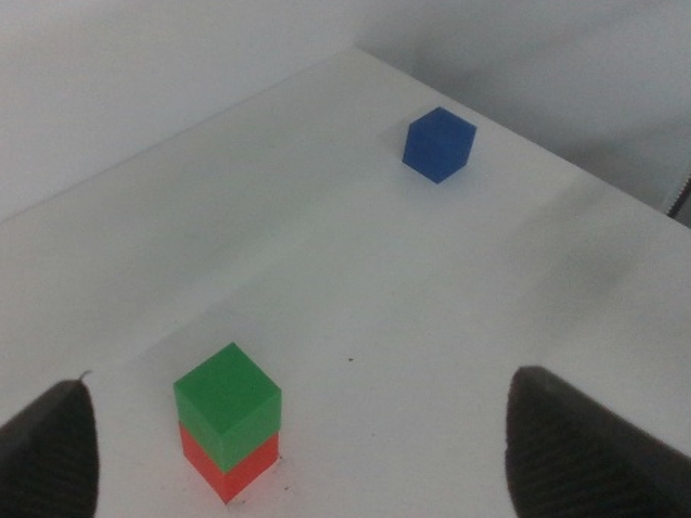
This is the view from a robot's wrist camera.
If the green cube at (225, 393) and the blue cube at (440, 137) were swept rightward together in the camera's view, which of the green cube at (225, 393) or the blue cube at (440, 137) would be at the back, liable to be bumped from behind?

the green cube

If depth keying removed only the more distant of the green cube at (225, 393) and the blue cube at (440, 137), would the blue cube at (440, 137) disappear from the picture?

yes

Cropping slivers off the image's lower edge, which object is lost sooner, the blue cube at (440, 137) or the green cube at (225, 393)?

the green cube

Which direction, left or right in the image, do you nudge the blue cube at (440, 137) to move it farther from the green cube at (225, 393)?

right

